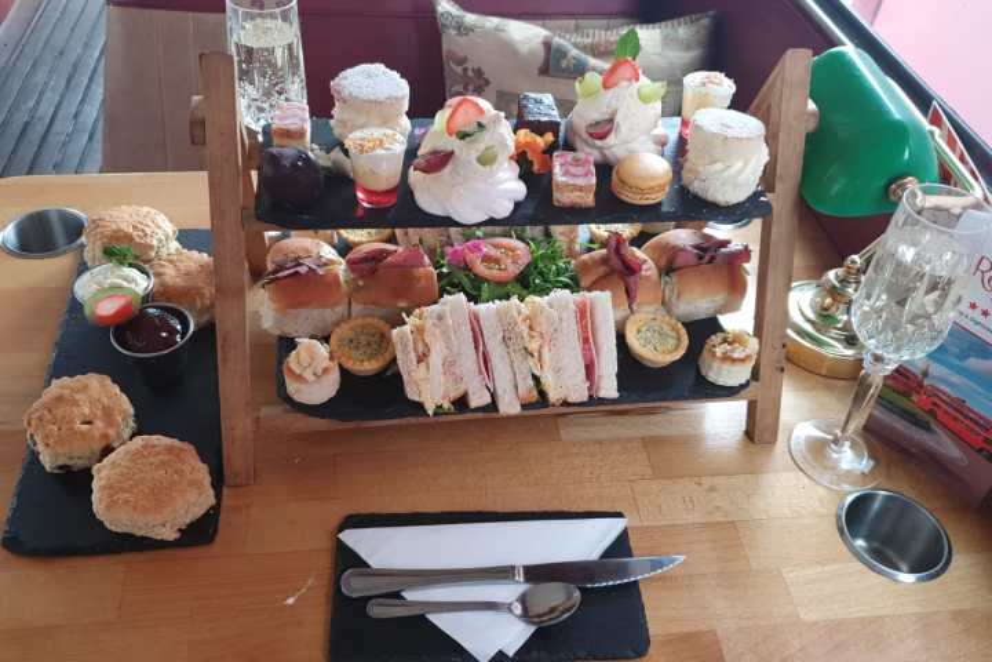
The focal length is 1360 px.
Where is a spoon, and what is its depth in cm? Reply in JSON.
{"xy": [522, 607], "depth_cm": 87.0}
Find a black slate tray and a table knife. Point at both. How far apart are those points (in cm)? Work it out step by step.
Black slate tray: at (524, 213), depth: about 90.7 cm
Table knife: at (509, 575), depth: about 88.3 cm
Difference in the image plane: about 23.8 cm
Depth difference = 90.7 - 88.3 = 2.4 cm
Distance = sqrt(difference in the image plane^2 + depth difference^2) = sqrt(23.8^2 + 2.4^2) = 23.9 cm
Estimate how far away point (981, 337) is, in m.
0.926
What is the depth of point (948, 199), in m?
0.886
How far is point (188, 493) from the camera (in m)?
0.904
